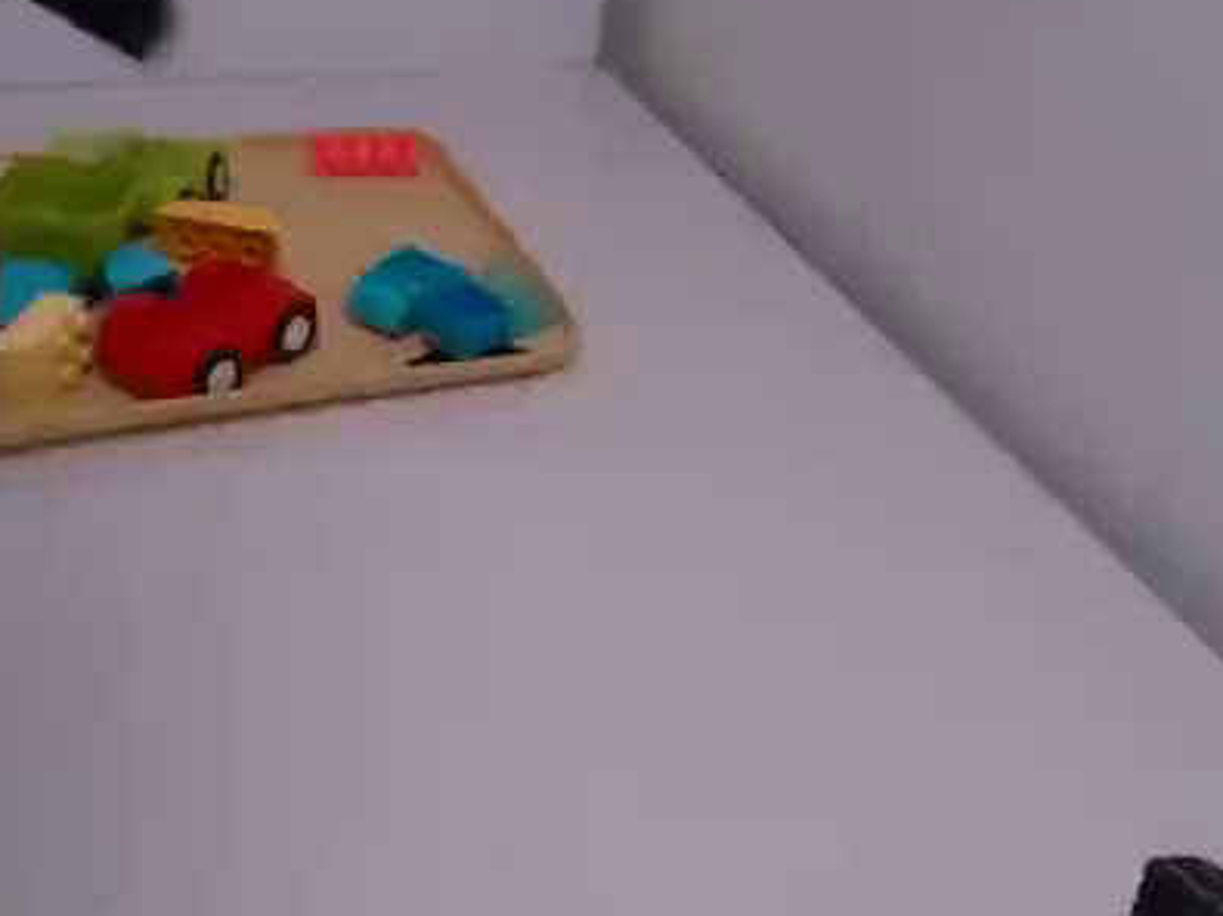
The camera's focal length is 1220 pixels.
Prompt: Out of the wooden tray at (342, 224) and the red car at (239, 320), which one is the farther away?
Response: the wooden tray

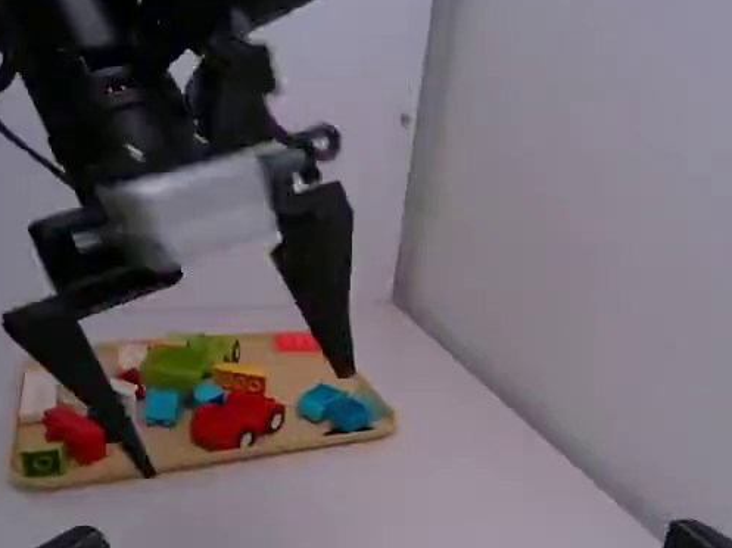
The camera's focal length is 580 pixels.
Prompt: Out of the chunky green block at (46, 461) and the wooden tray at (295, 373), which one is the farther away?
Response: the wooden tray

